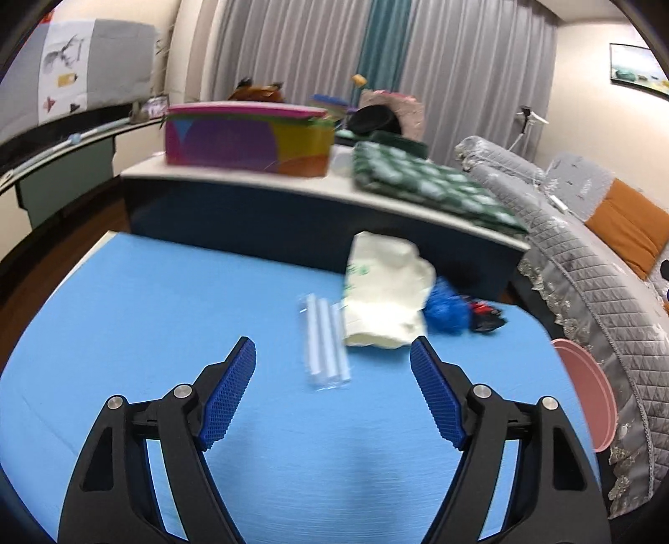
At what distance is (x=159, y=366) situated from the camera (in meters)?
0.173

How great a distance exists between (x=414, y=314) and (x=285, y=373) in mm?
150

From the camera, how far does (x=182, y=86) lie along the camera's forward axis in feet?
3.841

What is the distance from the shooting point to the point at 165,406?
58 mm

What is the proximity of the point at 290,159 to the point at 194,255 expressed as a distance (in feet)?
0.565

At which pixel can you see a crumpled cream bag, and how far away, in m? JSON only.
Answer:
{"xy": [387, 292], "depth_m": 0.286}

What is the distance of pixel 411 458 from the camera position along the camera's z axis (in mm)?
154

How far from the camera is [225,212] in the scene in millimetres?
286

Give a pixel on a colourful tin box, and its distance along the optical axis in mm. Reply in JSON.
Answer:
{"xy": [246, 141], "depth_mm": 268}

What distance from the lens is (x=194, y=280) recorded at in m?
0.263

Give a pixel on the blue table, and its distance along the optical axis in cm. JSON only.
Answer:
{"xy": [167, 335], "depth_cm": 20.0}

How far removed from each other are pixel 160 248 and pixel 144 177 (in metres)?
0.103

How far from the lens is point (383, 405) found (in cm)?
19.2

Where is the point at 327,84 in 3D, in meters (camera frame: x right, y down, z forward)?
(-0.060, -1.452, 1.604)

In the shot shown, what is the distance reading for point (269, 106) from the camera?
9.33 inches

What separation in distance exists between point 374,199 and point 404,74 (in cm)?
197.5

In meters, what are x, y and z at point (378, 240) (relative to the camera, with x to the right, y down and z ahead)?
(0.048, -0.035, 0.281)

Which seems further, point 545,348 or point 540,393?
point 545,348

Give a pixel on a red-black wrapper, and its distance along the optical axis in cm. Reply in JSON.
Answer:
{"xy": [486, 314], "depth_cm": 27.5}

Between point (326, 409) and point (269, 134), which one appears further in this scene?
point (269, 134)

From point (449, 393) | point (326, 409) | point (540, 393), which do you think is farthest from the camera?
point (540, 393)

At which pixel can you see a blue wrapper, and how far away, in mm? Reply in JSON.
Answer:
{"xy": [446, 308], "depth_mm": 253}
